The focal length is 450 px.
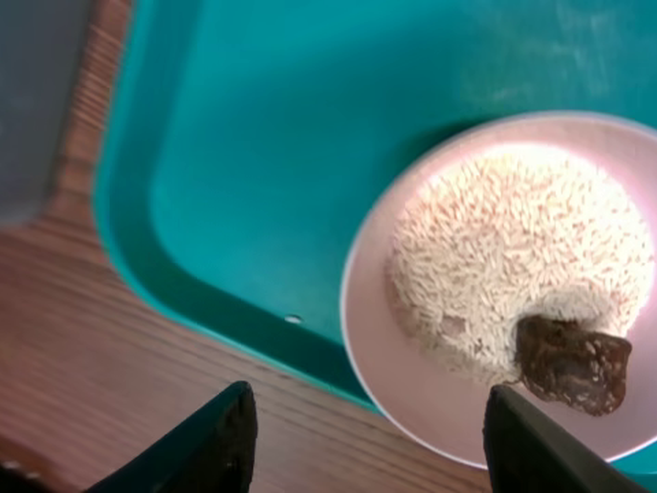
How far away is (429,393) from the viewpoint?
0.564ft

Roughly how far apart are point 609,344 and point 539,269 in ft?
0.11

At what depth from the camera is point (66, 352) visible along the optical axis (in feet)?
0.78

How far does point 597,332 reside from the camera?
0.15 metres

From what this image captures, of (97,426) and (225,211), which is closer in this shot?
(225,211)

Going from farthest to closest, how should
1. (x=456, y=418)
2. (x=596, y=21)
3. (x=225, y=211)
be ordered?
(x=225, y=211) > (x=456, y=418) > (x=596, y=21)

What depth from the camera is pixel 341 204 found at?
7.19 inches

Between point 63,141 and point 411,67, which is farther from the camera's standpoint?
point 63,141

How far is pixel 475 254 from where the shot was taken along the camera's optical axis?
16.3cm

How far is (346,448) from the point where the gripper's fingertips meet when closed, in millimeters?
145

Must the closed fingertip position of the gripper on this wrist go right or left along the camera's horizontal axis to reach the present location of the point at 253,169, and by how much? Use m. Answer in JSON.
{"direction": "left", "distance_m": 0.038}

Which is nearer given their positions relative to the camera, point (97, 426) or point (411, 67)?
point (411, 67)

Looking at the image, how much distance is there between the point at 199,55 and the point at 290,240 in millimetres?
80

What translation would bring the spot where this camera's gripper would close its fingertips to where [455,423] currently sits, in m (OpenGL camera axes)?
(0.041, -0.034, -0.074)

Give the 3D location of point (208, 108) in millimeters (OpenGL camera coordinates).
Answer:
(-47, 55, -181)

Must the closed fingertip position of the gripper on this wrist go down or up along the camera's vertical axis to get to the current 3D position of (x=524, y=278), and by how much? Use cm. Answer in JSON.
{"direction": "up", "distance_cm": 2.2}

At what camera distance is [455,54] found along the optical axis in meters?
0.16

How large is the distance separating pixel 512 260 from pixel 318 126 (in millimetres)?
91

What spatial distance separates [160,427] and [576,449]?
228 millimetres

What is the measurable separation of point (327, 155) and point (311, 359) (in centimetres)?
8.8

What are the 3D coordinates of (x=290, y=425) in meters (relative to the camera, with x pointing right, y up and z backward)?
(-0.018, -0.090, -0.225)

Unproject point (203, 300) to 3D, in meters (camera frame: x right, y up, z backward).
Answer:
(-0.054, -0.024, -0.201)

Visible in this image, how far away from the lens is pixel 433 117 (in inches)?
6.53

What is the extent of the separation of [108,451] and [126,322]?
0.08 metres

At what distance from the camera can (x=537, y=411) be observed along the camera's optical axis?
0.08 m

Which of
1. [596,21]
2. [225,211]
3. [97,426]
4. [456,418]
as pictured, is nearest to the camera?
[596,21]

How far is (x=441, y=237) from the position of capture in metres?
0.17
